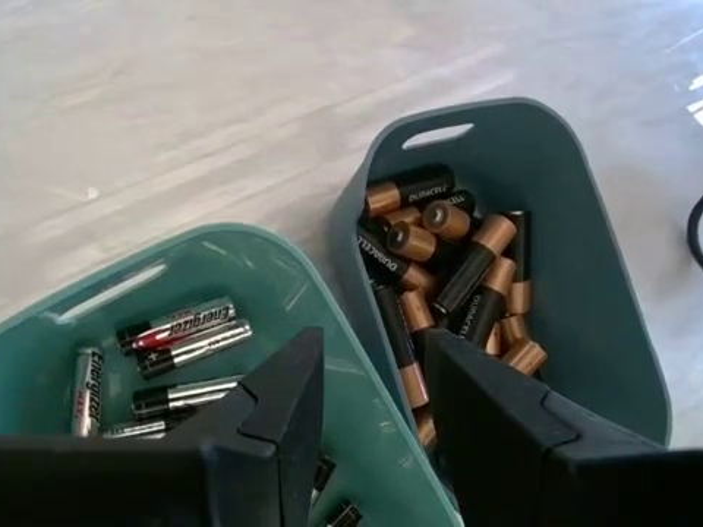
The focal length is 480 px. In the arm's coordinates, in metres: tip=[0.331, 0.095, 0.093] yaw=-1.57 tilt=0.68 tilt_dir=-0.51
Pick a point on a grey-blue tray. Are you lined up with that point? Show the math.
Grey-blue tray: pixel (548, 233)
Where the gripper would land, going straight down: (261, 364)
Error right in the picture ≈ 0.118 m
Error up in the picture ≈ 0.056 m
Picture right, in the arm's axes = (cos(yaw), sin(yaw)) = (cos(-1.57), sin(-1.57)) = (0.001, -1.000)
Picture up, in the arm's axes = (-sin(yaw), cos(yaw)) = (1.000, 0.001)
Move = error right × picture right + error up × picture up = 0.118 × (0.001, -1.000) + 0.056 × (1.000, 0.001) = (0.056, -0.118) m
Goal = tip + move = (0.331, 0.095) + (0.056, -0.118) = (0.387, -0.023) m
Distance to move = √(0.056² + (-0.118)²) = 0.131 m
Lined up (within 0.02 m)? 0.131 ≥ 0.02, so no
